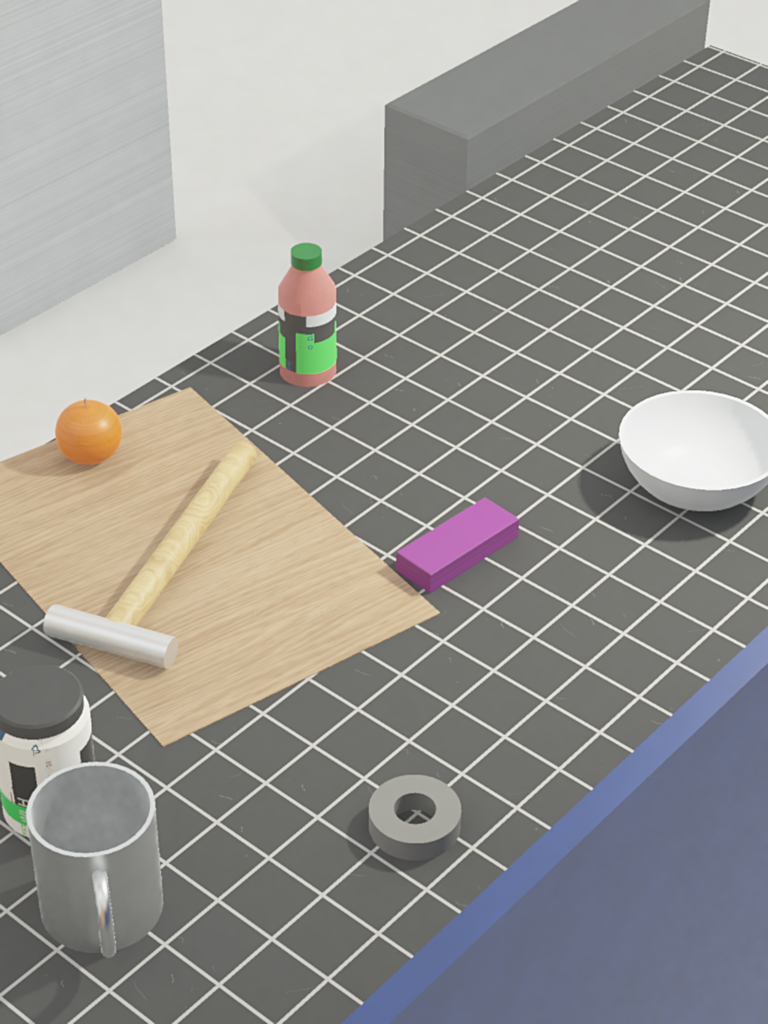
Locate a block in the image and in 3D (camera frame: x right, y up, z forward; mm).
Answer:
(457, 545), at (64, -29, 1756)

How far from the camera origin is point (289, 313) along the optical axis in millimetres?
1928

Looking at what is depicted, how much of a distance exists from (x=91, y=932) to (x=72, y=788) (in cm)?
10.2

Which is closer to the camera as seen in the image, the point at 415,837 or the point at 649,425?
the point at 415,837

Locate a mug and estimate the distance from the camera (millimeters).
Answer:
(99, 883), 1371 millimeters

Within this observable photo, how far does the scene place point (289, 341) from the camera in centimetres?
194.9

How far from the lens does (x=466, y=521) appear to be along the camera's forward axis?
178.2cm

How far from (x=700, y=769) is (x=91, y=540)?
659mm

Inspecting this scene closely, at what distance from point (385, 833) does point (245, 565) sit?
347 millimetres

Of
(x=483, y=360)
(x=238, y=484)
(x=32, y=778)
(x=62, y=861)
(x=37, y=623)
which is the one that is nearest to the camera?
(x=62, y=861)

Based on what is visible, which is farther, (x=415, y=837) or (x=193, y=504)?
(x=193, y=504)

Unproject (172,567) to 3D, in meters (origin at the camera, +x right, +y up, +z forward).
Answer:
(-0.181, -0.047, 1.735)

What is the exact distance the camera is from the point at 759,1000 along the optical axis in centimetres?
170.5

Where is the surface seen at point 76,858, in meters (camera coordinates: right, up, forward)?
(-0.208, -0.234, 1.374)

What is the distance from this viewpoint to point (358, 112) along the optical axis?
3947 millimetres

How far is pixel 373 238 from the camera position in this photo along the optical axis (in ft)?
11.758

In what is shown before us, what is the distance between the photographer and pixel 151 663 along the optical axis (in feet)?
5.430

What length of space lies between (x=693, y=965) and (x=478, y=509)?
1.518ft

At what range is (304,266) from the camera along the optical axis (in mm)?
1904
